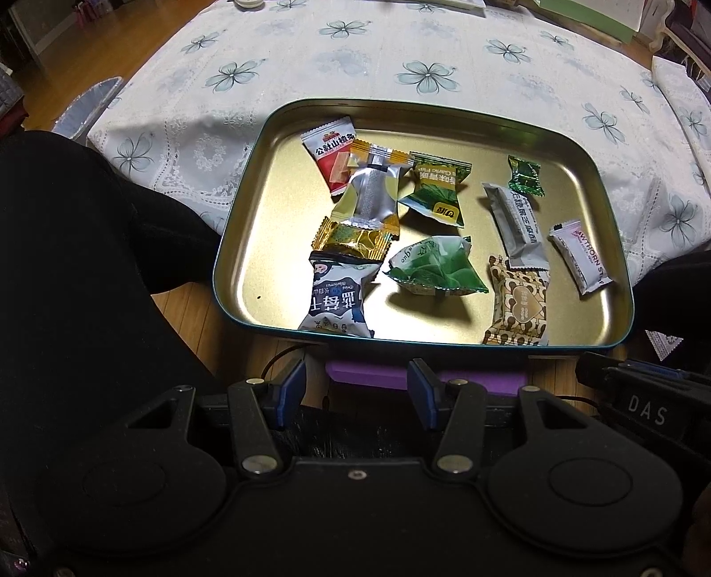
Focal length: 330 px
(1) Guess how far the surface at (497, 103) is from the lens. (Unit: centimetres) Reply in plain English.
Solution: Seen from the camera, the surface at (497, 103) lies at a depth of 31.4 centimetres.
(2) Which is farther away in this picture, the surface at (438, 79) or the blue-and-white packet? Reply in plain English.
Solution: In this photo, of the surface at (438, 79) and the blue-and-white packet, the more distant one is the surface at (438, 79).
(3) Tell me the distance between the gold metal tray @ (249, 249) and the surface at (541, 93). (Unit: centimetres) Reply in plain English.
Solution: The surface at (541, 93) lies at a distance from the gold metal tray @ (249, 249) of about 40.1 centimetres.
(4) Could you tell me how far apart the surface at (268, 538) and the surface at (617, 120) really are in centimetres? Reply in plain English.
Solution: Measured in 3D, the distance from the surface at (268, 538) to the surface at (617, 120) is 55.0 centimetres.
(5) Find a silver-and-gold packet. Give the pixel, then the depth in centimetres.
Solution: (370, 194), 23.9 centimetres
